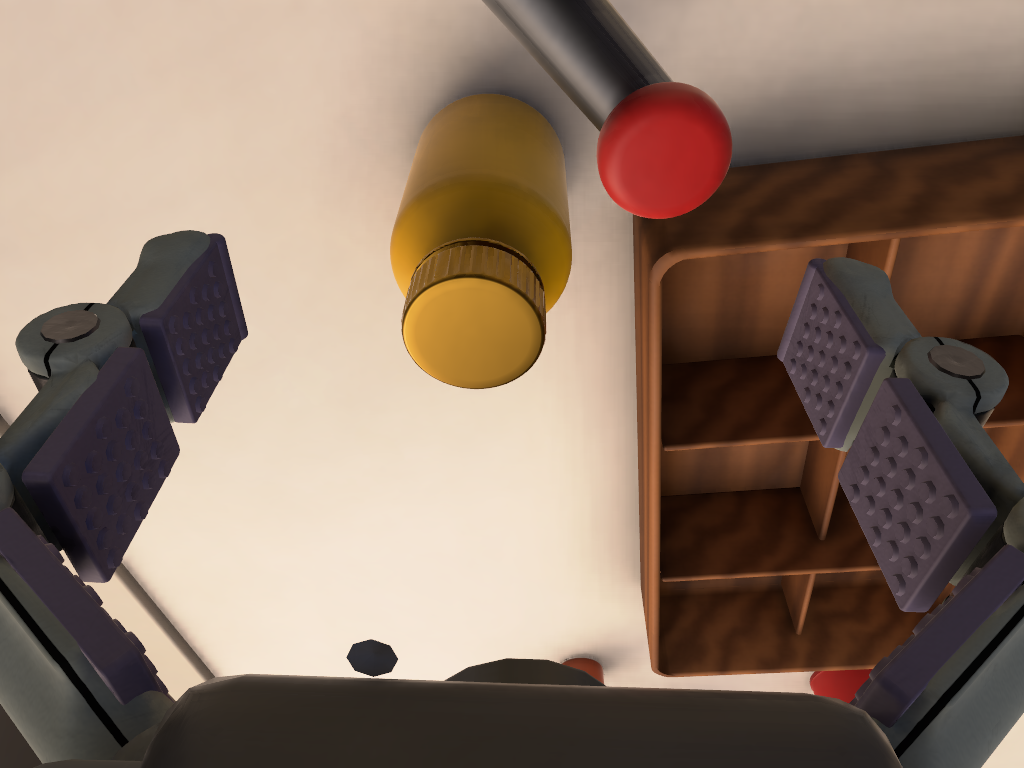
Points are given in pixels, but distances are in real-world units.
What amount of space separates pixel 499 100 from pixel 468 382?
100 mm

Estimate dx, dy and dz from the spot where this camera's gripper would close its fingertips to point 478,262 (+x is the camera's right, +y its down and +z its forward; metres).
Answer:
(-0.009, -0.012, 0.033)

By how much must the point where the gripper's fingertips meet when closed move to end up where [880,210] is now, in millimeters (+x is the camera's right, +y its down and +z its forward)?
(109, -34, 76)

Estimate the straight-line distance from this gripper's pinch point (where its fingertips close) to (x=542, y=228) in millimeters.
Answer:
58

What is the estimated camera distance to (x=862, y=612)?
39.1 cm

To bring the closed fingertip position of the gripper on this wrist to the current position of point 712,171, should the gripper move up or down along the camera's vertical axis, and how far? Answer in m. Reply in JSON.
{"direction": "up", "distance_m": 0.020}

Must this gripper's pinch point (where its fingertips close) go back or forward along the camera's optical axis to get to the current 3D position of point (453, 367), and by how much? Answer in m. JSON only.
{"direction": "forward", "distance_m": 0.046}

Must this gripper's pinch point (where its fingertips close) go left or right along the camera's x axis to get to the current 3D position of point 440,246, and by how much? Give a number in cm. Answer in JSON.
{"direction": "left", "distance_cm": 1.9}

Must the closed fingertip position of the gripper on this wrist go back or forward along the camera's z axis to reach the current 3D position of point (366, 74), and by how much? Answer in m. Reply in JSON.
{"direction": "forward", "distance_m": 0.096}

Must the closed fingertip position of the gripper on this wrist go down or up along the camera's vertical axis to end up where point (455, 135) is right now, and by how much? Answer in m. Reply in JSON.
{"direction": "up", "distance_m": 0.056}

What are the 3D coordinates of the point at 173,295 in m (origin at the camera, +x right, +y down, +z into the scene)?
(-0.054, -0.014, 0.115)

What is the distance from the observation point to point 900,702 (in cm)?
6.9

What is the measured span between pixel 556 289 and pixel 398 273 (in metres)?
0.045

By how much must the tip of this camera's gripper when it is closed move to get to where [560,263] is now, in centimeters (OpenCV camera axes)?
(1.3, -1.6, 5.9)

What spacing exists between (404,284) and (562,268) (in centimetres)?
4.4

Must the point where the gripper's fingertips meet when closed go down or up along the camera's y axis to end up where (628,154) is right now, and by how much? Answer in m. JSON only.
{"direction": "up", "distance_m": 0.023}

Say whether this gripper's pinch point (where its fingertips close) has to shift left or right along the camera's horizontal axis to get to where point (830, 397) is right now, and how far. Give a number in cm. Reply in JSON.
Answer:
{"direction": "right", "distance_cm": 5.4}

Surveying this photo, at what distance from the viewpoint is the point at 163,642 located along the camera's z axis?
460mm

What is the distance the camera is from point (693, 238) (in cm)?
21.6

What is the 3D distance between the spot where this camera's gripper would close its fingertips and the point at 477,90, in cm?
12.7
